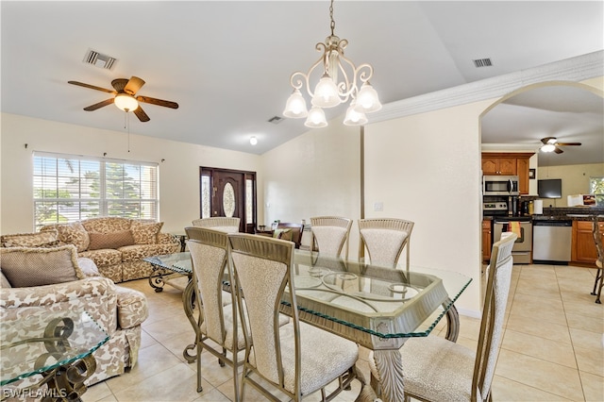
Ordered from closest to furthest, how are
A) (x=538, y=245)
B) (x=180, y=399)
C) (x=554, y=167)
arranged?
(x=180, y=399) → (x=538, y=245) → (x=554, y=167)

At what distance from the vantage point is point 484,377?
107cm

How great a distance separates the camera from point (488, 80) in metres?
2.80

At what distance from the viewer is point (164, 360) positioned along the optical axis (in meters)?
2.14

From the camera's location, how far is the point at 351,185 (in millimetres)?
5449

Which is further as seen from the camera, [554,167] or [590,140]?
[554,167]

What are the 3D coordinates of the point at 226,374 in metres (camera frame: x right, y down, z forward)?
(-0.56, 1.27, 1.98)

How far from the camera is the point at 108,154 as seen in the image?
4660 millimetres

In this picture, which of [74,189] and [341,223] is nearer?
[341,223]

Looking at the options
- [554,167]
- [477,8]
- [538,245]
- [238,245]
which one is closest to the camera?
[238,245]

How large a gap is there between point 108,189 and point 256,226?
327 cm

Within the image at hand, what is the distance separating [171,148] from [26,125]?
2.02 meters

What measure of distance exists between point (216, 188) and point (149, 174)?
141 centimetres

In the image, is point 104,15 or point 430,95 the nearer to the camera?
point 104,15

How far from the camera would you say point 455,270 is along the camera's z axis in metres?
3.07

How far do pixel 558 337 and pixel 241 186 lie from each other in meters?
5.95

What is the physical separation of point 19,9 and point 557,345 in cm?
539

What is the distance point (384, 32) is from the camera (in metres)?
2.94

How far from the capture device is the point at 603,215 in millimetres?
4988

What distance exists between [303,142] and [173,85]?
311 centimetres

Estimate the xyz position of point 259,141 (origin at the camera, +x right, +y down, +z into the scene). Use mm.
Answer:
(-973, -1358, 6121)

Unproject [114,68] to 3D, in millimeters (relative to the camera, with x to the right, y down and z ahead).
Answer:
(-2144, -1518, 3092)

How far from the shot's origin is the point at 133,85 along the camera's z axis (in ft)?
9.74
